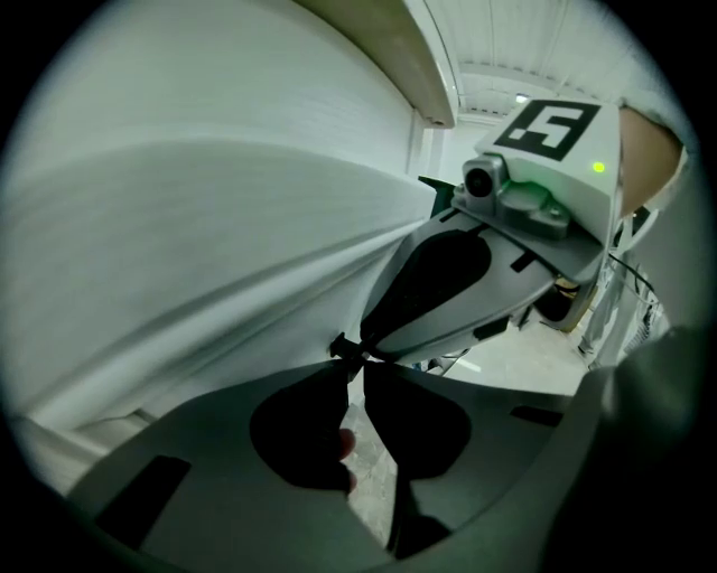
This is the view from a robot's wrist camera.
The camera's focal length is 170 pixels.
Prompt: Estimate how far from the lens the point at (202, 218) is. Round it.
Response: Maybe 0.04 m.

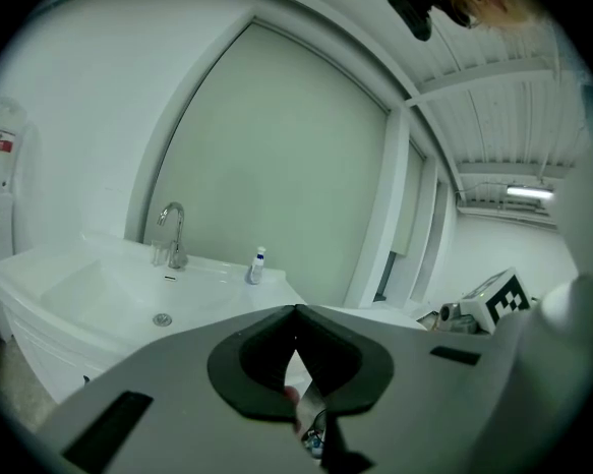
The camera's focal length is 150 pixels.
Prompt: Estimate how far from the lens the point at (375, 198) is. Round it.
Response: Maybe 1.25 m.

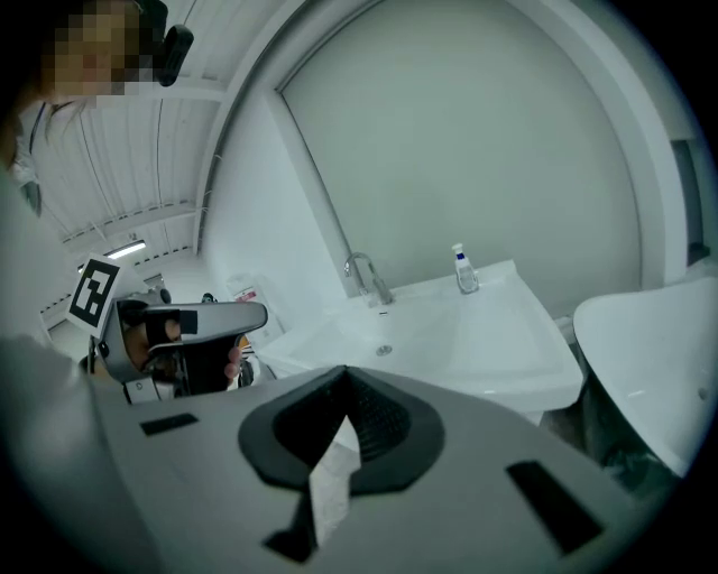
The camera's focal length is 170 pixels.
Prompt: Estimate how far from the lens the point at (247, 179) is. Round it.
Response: Maybe 1.10 m.

